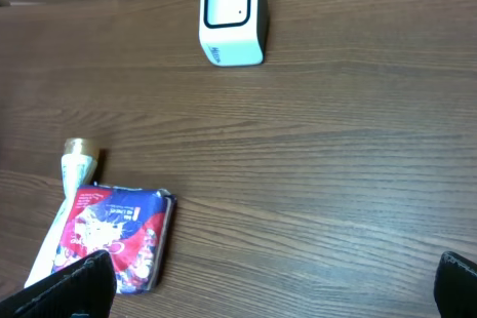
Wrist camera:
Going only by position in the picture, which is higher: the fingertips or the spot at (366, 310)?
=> the fingertips
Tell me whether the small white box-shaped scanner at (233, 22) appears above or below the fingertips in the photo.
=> above
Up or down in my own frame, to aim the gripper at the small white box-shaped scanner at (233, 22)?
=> up
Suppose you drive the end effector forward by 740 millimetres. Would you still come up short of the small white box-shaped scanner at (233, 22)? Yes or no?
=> no
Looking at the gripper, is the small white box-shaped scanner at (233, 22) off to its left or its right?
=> left
